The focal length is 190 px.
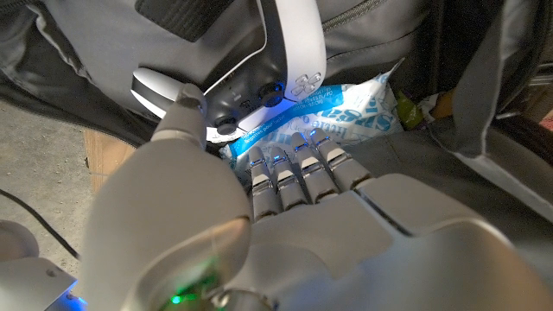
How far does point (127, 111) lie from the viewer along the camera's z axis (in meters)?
0.201

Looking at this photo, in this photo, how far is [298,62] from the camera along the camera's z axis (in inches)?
5.39

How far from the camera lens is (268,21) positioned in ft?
0.395

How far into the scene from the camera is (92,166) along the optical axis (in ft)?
1.633

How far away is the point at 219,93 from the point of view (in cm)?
15.6

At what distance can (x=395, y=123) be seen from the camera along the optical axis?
0.688 ft

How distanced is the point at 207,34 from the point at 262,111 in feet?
0.227

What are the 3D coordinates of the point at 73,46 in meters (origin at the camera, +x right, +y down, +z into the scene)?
(-0.158, -0.084, 0.153)

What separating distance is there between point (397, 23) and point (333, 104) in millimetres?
75

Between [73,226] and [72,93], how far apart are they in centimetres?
76.1

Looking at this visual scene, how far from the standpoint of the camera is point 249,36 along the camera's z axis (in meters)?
0.152

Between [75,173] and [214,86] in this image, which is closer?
[214,86]

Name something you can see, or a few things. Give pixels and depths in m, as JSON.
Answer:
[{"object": "controller", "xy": [289, 52], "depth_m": 0.130}]

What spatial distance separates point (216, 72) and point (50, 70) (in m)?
0.124

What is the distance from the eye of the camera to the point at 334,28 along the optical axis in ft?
0.527

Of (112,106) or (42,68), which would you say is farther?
(112,106)

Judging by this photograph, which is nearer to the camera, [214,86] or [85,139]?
[214,86]

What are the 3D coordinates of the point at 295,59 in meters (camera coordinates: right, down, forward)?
(0.017, -0.065, 0.135)
